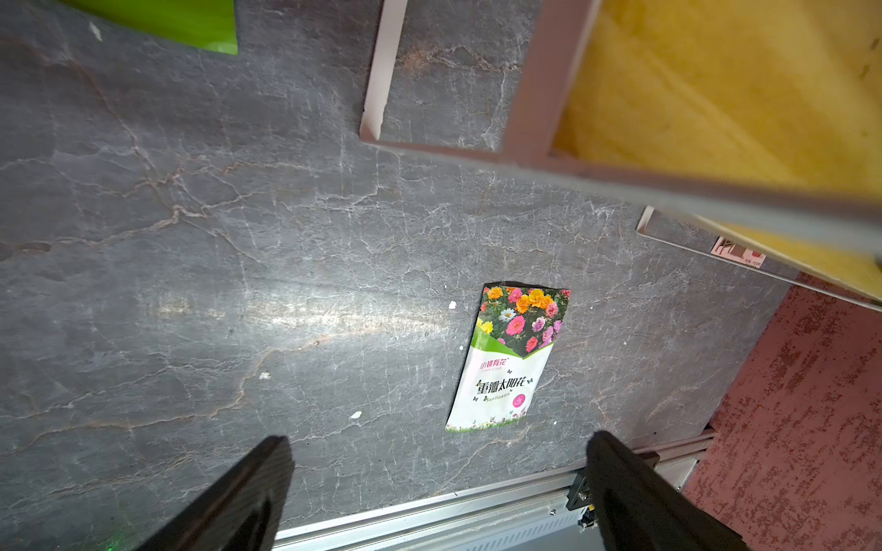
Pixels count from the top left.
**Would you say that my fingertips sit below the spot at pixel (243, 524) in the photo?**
No

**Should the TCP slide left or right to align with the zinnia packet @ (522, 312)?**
Right

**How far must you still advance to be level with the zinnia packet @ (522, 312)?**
6.8in

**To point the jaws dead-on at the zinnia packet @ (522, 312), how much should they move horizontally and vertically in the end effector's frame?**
Right 3.0in, down 2.7in

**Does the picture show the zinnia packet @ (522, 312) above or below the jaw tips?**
Above

